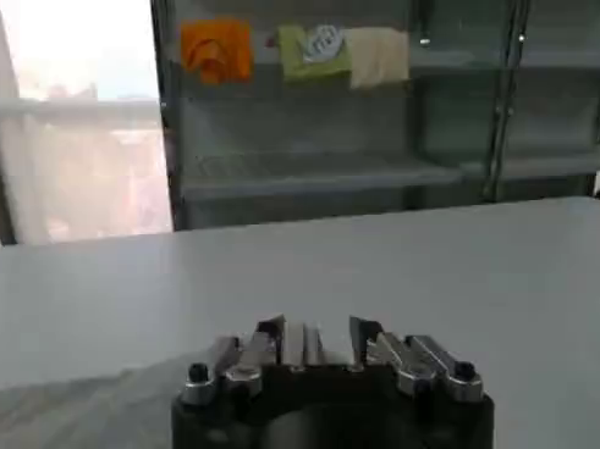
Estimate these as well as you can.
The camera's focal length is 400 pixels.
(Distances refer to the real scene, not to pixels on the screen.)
<question>What is the Euclidean distance between the spot at pixel <585, 121> and the spot at pixel <554, 280>?</question>
<answer>It comes to 1.80 metres.</answer>
<question>What is the Euclidean distance between the spot at pixel <47, 139> and the spot at pixel <238, 294>?</question>
<answer>It comes to 1.49 metres.</answer>
<question>What is the Euclidean distance between the spot at pixel <73, 66> and the spot at pixel <335, 68>?</question>
<answer>It comes to 1.02 metres.</answer>
<question>I need to know which is nearer the camera, the spot at pixel <73, 66> or the spot at pixel <585, 121>.</question>
<answer>The spot at pixel <73, 66>.</answer>
<question>Compare the depth of the spot at pixel <544, 82> and the spot at pixel <238, 294>; which is closer to the camera?</question>
<answer>The spot at pixel <238, 294> is in front.</answer>
<question>Range to the spot at pixel <47, 139>?</question>
<answer>1.54 metres from the camera.</answer>
